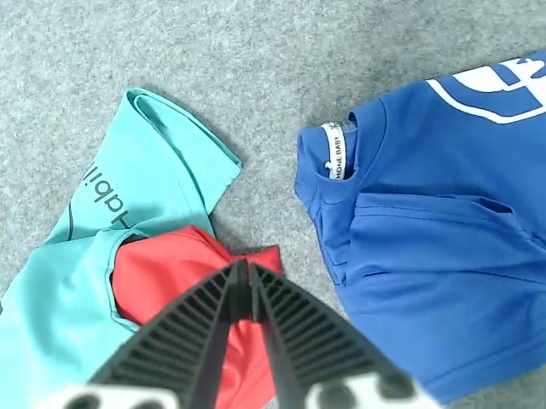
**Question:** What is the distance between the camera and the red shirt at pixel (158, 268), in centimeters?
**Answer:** It's 26.6 centimeters away.

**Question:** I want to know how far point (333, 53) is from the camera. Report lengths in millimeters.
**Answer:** 289 millimeters from the camera.

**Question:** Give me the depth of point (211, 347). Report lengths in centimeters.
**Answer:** It's roughly 9.3 centimeters from the lens.

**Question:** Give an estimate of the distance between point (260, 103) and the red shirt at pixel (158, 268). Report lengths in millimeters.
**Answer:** approx 146 millimeters

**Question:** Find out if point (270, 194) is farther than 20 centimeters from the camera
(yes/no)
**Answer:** Yes

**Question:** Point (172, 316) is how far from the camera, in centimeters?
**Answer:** Somewhere near 10.0 centimeters.

